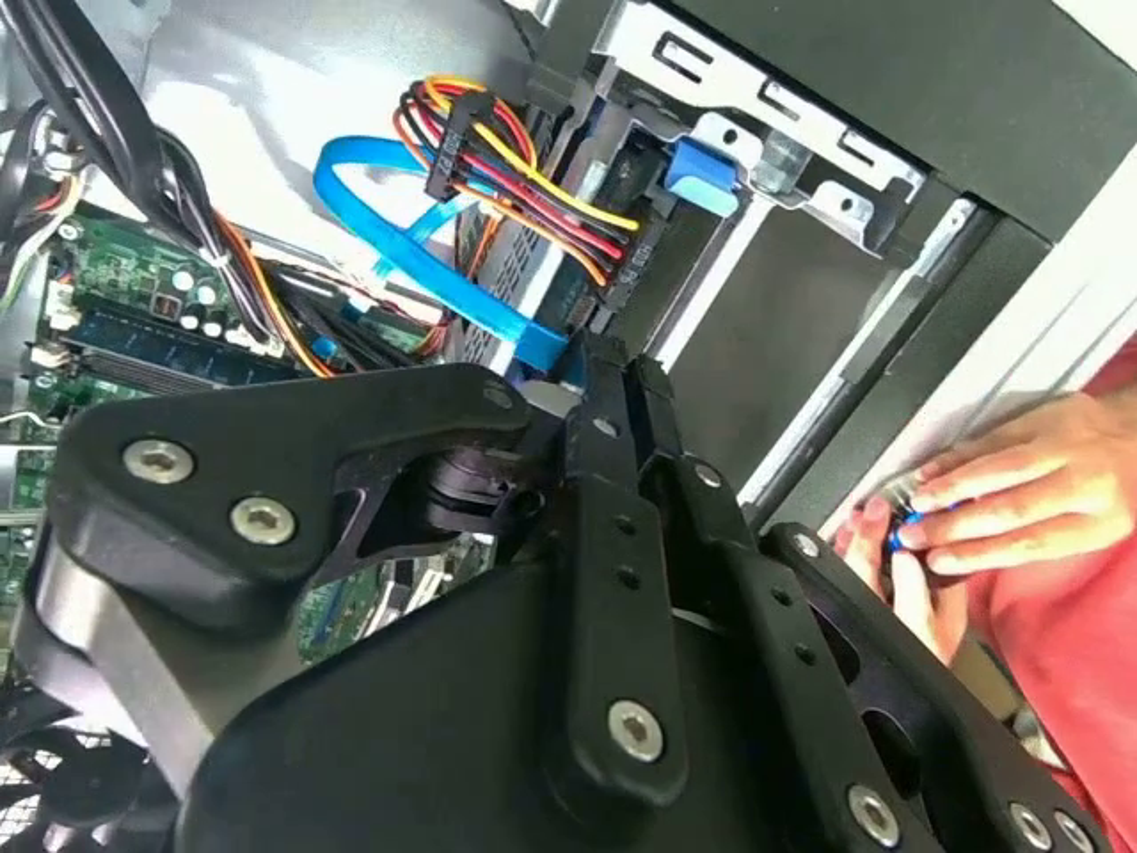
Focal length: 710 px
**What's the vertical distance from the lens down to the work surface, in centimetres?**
31.7

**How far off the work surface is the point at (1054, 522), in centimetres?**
7.2

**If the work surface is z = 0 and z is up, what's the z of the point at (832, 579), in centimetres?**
24.6

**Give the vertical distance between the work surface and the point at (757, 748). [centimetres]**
27.7

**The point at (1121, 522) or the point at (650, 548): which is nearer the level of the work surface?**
point at (1121, 522)

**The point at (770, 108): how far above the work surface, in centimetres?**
17.1

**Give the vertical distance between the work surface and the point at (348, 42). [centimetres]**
0.0

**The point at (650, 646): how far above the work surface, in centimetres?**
27.1

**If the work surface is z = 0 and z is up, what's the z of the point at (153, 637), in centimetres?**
26.9

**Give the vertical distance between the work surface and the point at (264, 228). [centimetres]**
0.0

